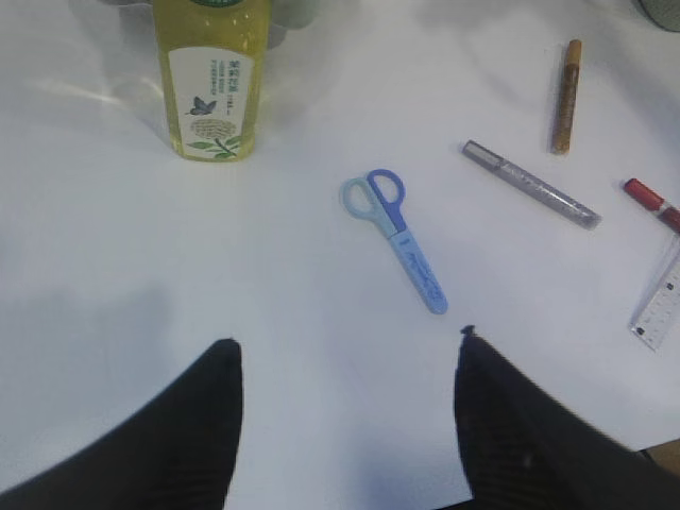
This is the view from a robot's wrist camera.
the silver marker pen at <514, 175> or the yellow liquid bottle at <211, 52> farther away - The silver marker pen
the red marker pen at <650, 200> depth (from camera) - 46.0 cm
